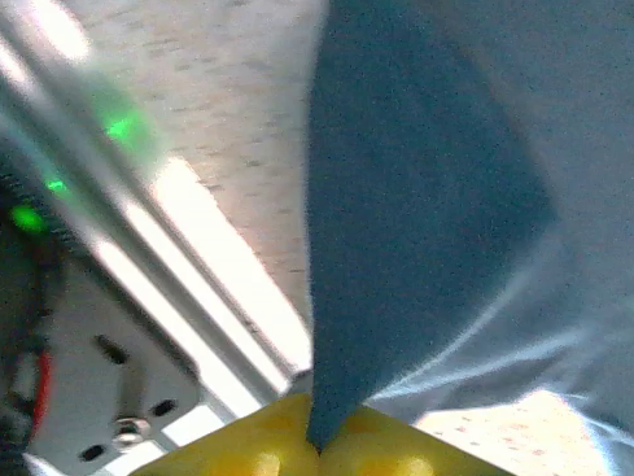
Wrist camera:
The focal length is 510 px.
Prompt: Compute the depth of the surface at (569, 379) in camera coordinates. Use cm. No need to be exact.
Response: 26 centimetres

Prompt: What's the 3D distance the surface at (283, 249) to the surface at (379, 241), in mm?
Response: 37 millimetres

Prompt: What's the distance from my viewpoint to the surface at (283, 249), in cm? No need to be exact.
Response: 20 centimetres

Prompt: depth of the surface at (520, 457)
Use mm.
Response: 285 millimetres

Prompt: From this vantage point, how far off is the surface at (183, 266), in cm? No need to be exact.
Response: 19 centimetres

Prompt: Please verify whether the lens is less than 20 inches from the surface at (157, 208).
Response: yes

